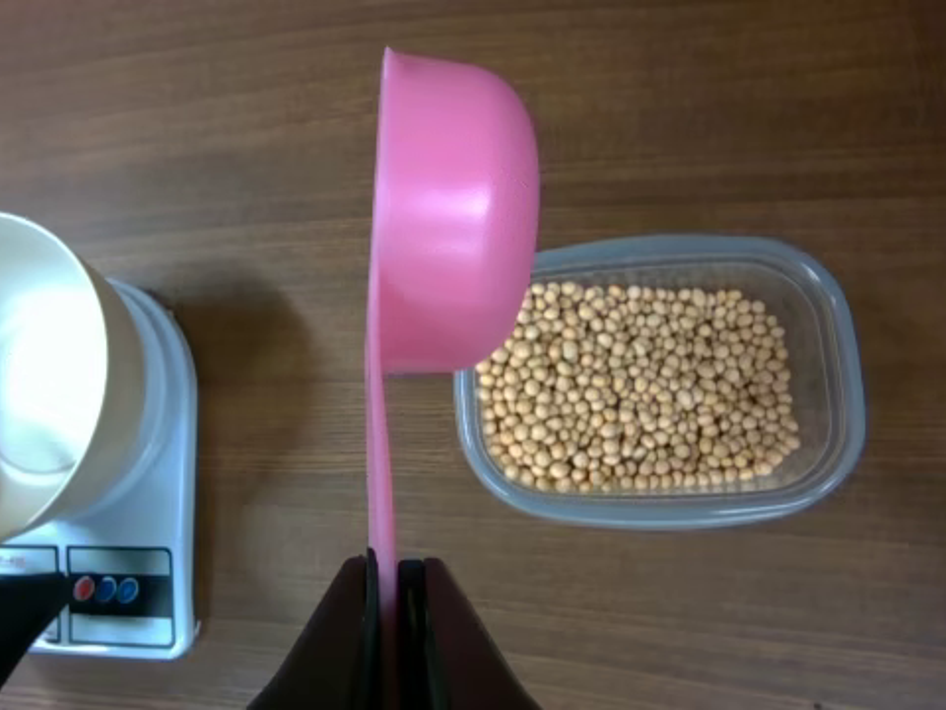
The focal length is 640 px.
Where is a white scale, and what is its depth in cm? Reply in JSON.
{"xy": [121, 545], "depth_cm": 35.7}
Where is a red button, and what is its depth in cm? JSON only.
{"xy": [81, 592], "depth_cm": 36.1}
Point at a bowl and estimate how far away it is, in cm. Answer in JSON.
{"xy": [751, 265], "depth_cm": 26.9}
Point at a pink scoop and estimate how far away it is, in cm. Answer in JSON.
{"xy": [458, 164], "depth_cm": 10.6}
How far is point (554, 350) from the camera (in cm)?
28.4
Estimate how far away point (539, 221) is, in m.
0.361
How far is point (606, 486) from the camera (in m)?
0.273
